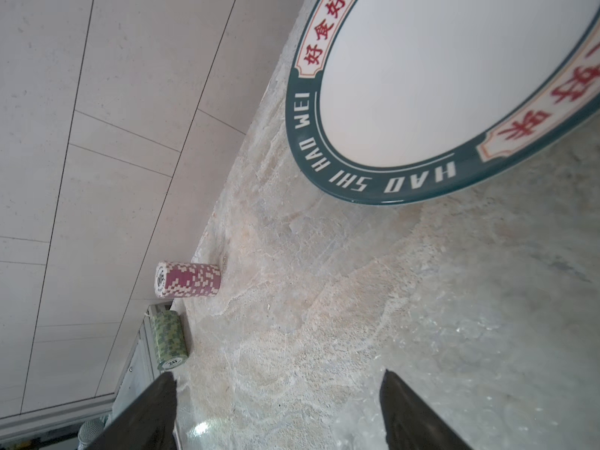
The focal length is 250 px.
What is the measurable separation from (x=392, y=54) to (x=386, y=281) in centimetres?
14.8

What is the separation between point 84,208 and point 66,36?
0.199m

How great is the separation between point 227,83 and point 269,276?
261 millimetres

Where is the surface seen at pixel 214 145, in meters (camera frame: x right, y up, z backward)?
(-0.134, 0.114, -0.382)

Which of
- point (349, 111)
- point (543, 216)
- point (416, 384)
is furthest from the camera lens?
point (349, 111)

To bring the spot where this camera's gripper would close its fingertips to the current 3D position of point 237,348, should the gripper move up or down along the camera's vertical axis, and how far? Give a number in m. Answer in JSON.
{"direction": "down", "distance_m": 0.076}

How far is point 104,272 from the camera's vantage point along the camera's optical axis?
40.9cm

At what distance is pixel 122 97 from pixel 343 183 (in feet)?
0.986

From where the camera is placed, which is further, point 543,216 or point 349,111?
point 349,111

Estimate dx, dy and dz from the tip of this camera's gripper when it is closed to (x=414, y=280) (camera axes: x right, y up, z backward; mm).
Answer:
(78, 21, -70)

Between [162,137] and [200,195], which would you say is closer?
[162,137]

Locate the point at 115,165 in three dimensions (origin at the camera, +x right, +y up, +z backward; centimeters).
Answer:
(-25.6, 7.7, -32.9)

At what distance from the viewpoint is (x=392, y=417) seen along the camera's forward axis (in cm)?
8.3

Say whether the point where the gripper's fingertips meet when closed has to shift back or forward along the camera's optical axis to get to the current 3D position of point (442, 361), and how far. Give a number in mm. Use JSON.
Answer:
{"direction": "forward", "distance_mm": 54}

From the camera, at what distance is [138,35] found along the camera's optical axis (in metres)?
0.275

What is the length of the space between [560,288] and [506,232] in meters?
0.030

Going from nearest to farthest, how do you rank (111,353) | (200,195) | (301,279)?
(301,279) → (200,195) → (111,353)

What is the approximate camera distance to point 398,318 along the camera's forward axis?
0.166 metres

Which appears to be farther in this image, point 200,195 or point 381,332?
point 200,195

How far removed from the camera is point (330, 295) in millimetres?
203

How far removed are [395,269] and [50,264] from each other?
1.599 feet

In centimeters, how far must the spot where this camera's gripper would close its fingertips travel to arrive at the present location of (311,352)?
12.3

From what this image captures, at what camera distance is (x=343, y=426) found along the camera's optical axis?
179mm

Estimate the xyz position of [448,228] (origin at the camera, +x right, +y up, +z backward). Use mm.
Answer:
(85, -2, -155)

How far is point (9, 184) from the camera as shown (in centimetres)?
27.7

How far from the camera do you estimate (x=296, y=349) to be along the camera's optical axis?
0.715 feet

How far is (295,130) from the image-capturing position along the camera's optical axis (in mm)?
220
